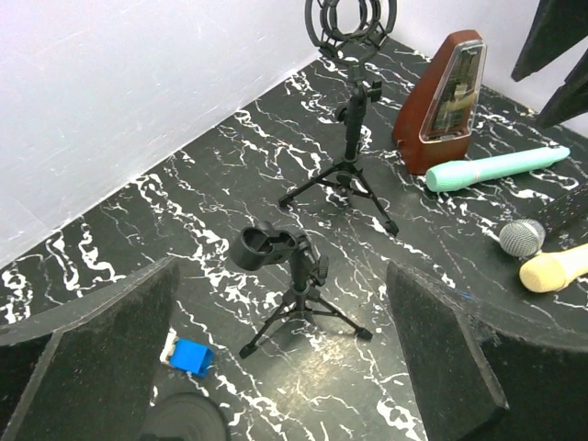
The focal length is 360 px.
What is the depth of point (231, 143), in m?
0.64
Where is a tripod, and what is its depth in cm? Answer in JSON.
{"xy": [309, 271], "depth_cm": 34.5}
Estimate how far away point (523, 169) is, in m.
0.56
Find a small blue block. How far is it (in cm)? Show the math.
Pixel: (190, 357)
Opposite edges: (174, 351), (209, 363)
Size in pixels = √((209 - 174)² + (363 - 351)²) = 37 px
Physical size ≈ 4.6 cm
Distance = focal length · physical size / size in pixels = 360 · 4.6 / 37 = 44.8 cm
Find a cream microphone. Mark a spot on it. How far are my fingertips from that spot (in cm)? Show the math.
Where the fingertips would meet: pixel (282, 267), depth ≈ 14.9 cm
Cream microphone: pixel (549, 271), depth ≈ 44.5 cm
Forward = object depth - fingertip depth = 44.5 - 14.9 = 29.6 cm
Right of the fingertips ≈ 33.1 cm
Down from the fingertips ≈ 4.2 cm
Distance = √(forward² + right² + down²) = √(29.6² + 33.1² + 4.2²) = 44.6 cm
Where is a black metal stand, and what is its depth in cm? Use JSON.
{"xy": [350, 114], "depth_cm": 42.1}
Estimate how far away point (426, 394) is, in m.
0.11
